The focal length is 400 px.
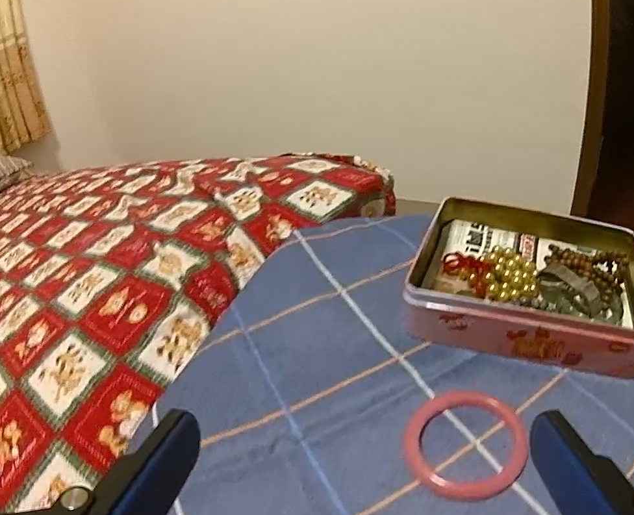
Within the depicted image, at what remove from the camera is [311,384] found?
271 millimetres

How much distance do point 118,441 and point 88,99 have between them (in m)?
2.226

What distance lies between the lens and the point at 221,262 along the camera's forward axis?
1.385ft

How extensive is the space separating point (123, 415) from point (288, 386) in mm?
145

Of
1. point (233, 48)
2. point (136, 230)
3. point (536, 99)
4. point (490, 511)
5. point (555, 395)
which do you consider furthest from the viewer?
point (233, 48)

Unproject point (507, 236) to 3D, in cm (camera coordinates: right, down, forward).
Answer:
(18.9, -2.5, 36.6)

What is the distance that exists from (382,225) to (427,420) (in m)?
0.248

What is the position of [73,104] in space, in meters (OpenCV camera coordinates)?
(-1.376, -0.883, 1.807)

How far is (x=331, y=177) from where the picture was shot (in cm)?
60.2

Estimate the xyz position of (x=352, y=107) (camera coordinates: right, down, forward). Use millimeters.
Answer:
(123, -574, 1439)

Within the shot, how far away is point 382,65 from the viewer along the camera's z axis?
4.266ft

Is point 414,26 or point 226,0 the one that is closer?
point 414,26

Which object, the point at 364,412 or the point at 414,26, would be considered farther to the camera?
the point at 414,26

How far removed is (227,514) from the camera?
19.3 cm

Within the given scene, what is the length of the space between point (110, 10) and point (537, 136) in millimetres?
2080

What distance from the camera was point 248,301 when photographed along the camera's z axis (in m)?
0.352

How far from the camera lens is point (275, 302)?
0.346 m

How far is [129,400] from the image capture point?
0.957 ft

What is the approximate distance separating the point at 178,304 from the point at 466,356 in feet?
0.874

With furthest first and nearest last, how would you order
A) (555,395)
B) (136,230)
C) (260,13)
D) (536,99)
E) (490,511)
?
1. (260,13)
2. (536,99)
3. (136,230)
4. (555,395)
5. (490,511)

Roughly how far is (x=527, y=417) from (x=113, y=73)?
2.312 metres

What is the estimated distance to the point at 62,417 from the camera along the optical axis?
0.272 metres

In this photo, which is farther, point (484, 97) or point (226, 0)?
point (226, 0)
